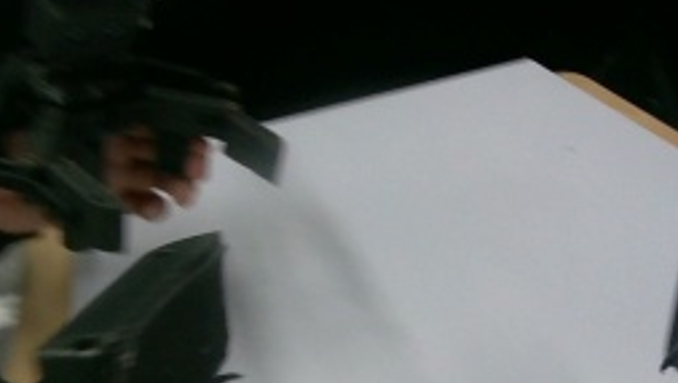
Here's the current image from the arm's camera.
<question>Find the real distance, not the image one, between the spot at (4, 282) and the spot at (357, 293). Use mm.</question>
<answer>1301mm.</answer>
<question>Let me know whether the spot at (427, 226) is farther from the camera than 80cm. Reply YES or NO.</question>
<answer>NO.</answer>
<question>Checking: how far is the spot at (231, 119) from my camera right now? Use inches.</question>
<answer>12.2in.</answer>
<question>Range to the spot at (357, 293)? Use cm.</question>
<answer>39.1cm.</answer>
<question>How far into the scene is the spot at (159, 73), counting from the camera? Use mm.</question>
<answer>327mm.</answer>
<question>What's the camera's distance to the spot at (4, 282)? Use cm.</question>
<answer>141.4cm.</answer>
